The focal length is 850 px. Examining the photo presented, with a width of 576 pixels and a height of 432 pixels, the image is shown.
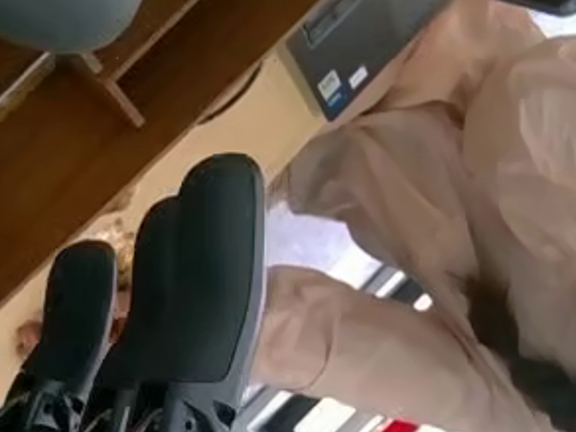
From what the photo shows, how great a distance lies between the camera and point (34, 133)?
30.2cm

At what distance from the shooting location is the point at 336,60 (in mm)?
613

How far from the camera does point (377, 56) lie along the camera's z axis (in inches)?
25.87

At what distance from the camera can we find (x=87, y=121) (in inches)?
11.83

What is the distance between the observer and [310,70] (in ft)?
1.950

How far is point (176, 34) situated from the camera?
1.015ft

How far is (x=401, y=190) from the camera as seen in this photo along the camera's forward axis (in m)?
0.924

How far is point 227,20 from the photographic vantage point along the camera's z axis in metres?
0.308
